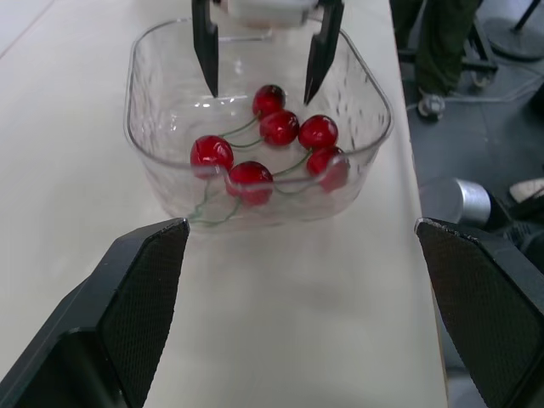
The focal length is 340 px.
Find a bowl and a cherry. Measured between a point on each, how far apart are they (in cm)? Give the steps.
Bowl: pixel (172, 110), depth ≈ 28.8 cm
Cherry: pixel (246, 173), depth ≈ 23.4 cm
Difference across the image ≈ 9.1 cm
Depth difference = 28.8 - 23.4 = 5.4 cm
Total distance = sqrt(difference across the image^2 + depth difference^2) = sqrt(9.1^2 + 5.4^2) = 10.6 cm
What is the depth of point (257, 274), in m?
0.21
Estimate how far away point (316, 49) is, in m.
0.24
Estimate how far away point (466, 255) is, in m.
0.08
